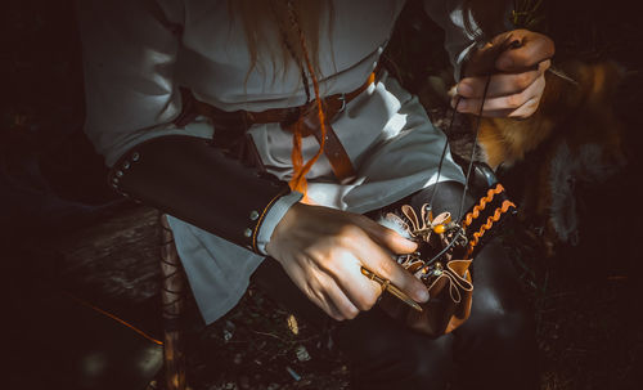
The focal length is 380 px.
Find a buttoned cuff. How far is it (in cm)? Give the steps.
Position in the image: (275, 219)
Edge pixels: (257, 250), (293, 191)
Apparent size = sqrt((293 - 257)**2 + (250 - 191)**2) = 69 px
Actual size ~ 7.0 cm
Depth = focal length * actual size / apparent size = 380 * 7.0 / 69 = 38.6 cm
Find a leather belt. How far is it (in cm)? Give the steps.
Position in the image: (279, 116)
Edge pixels: (181, 113), (336, 134)
Apparent size = sqrt((336 - 181)**2 + (134 - 113)**2) = 156 px
Actual size ~ 20.5 cm
Depth = focal length * actual size / apparent size = 380 * 20.5 / 156 = 49.9 cm
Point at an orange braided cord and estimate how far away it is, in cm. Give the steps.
Position in the image: (306, 167)
Edge pixels: (298, 26), (304, 195)
Apparent size = sqrt((304 - 298)**2 + (195 - 26)**2) = 169 px
Actual size ~ 23.3 cm
Depth = focal length * actual size / apparent size = 380 * 23.3 / 169 = 52.4 cm
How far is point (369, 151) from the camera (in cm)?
55.9
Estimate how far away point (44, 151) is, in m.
0.588
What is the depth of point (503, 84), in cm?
43.9
